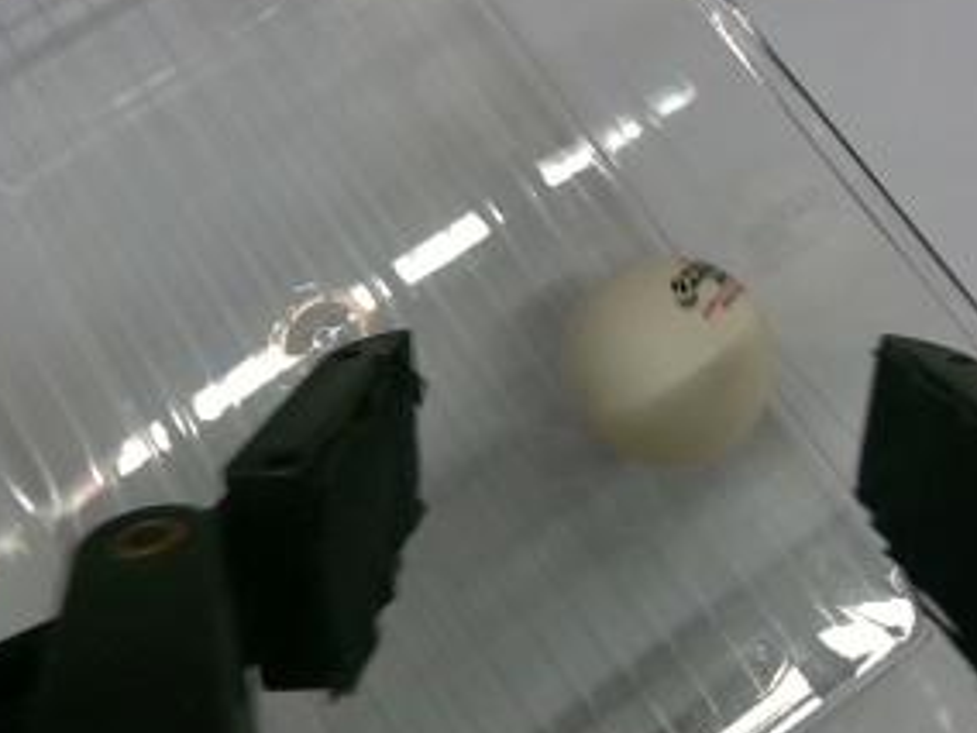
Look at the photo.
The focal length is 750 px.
Determine whether the white ball at (665, 359) is wider than 9 cm. Answer in JSON.
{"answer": false}
i need the depth for the white ball at (665, 359)
Use cm. Answer in JSON.
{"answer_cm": 13.6}
